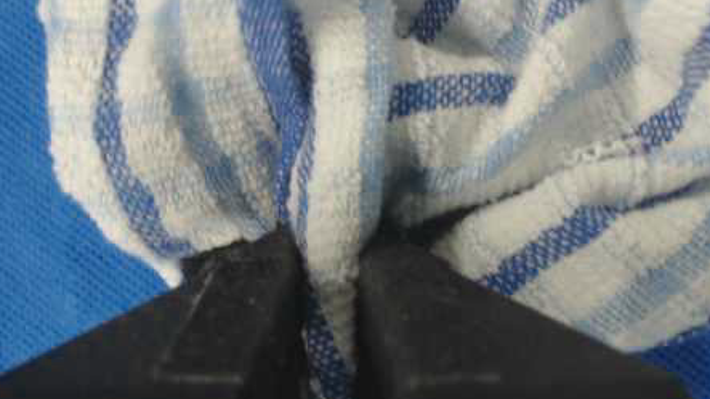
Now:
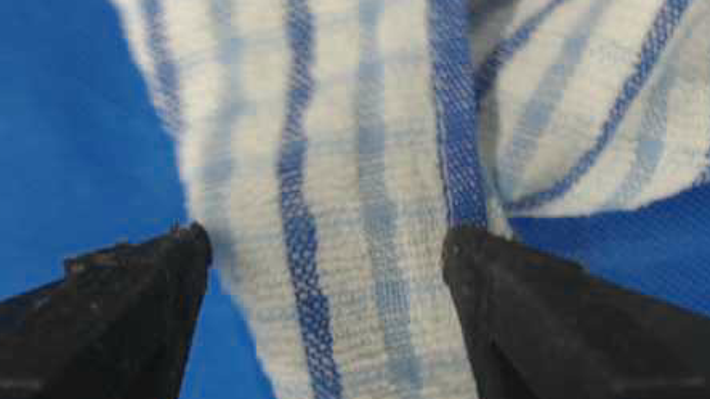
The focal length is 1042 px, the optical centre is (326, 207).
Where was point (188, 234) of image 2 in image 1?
on the gripper
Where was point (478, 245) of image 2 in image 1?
on the gripper
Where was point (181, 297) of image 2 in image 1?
on the gripper
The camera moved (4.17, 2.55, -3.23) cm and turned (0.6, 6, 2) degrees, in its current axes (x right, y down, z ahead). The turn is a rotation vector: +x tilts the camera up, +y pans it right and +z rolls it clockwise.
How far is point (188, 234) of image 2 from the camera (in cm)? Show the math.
Match in image 1: it moves with the camera, so can't triangulate
Estimated depth ≈ 14.8 cm
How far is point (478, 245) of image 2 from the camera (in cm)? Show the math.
Match in image 1: it moves with the camera, so can't triangulate
Estimated depth ≈ 14.0 cm
